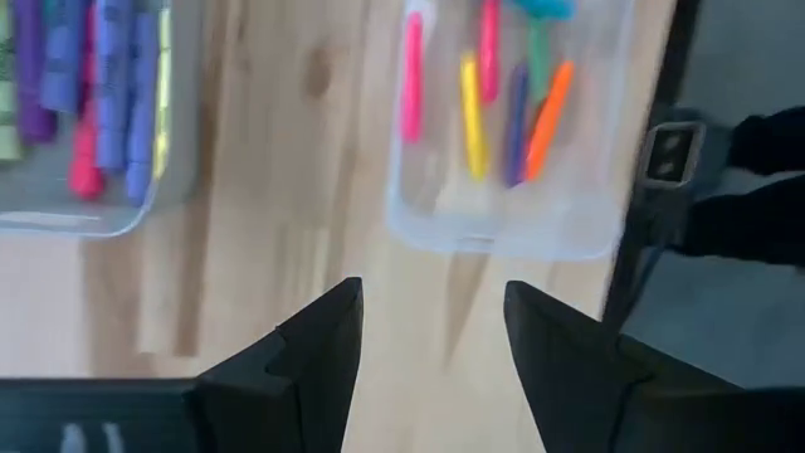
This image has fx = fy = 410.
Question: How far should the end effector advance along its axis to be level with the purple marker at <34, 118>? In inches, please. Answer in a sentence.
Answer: The remaining forward travel before the fingers are even with the purple marker at <34, 118> is 6.6 inches.

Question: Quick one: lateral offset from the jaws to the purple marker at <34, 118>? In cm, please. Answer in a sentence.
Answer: Lining my fingers up with the purple marker at <34, 118> takes a sideways move of 24.6 centimeters left.

